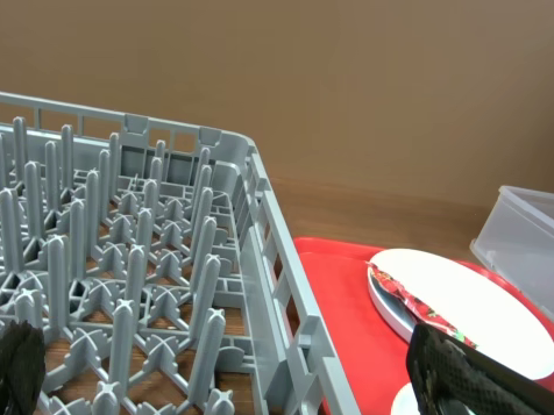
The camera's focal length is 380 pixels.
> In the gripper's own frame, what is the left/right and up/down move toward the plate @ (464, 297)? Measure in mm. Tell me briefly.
Shift 279 millimeters to the right and 212 millimeters down.
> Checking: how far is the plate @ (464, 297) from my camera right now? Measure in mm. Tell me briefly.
The plate @ (464, 297) is at a depth of 438 millimeters.
